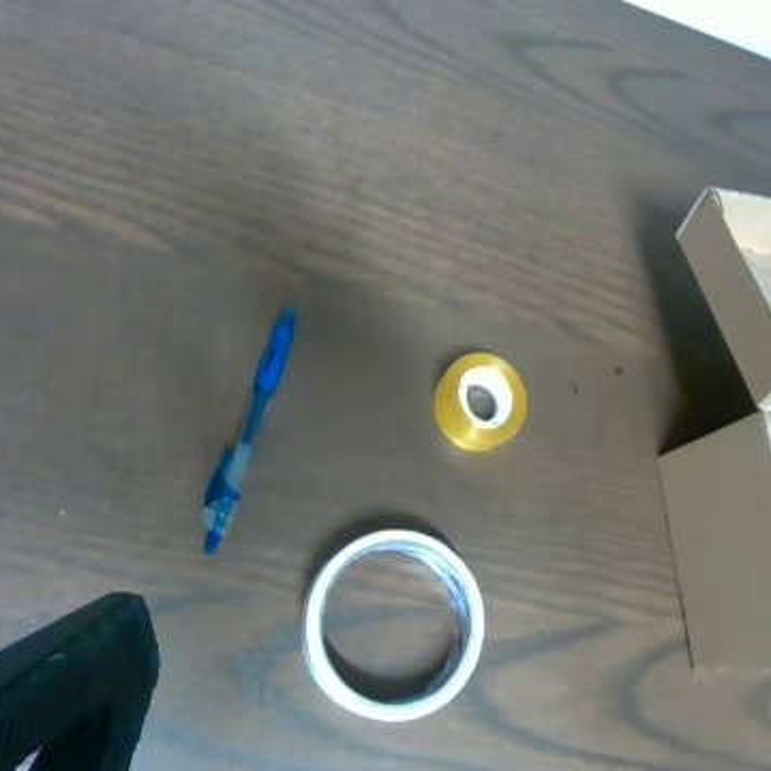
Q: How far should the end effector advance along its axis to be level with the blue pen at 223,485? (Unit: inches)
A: 8.8
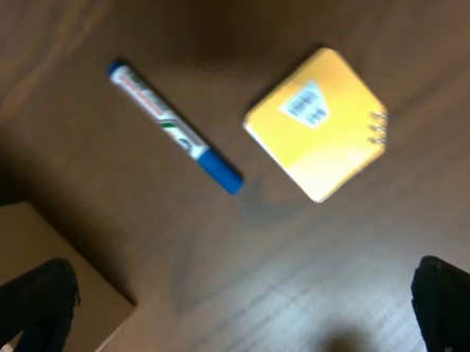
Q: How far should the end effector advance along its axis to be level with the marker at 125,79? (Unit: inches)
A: 7.6
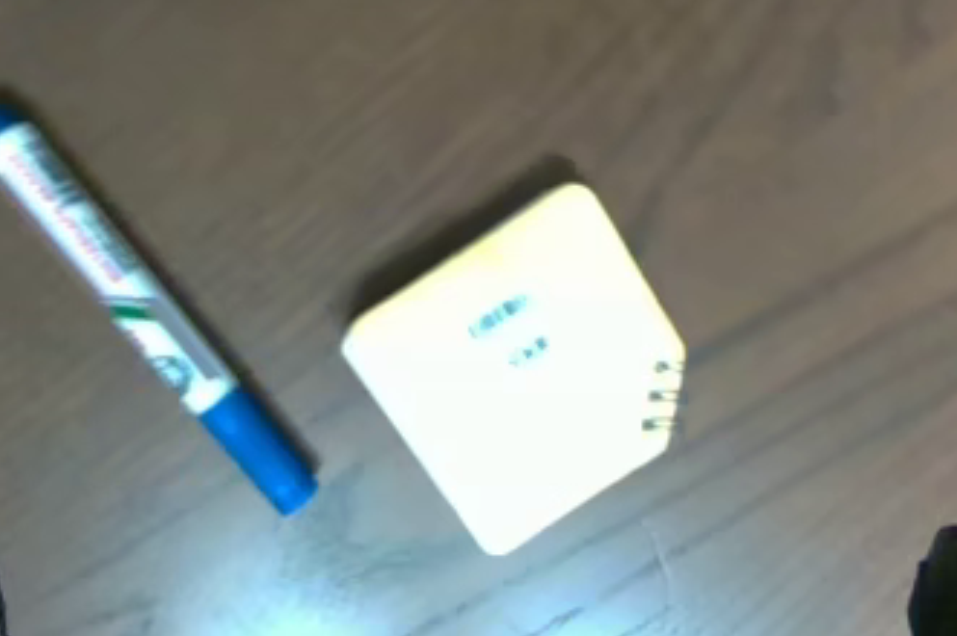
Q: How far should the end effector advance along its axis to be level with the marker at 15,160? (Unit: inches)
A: 6.5
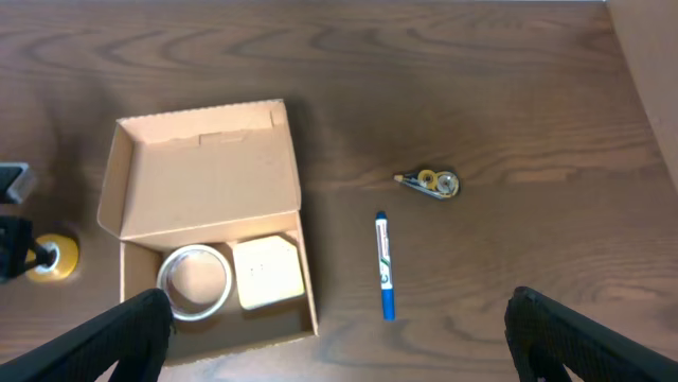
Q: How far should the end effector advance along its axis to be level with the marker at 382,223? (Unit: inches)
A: 13.3
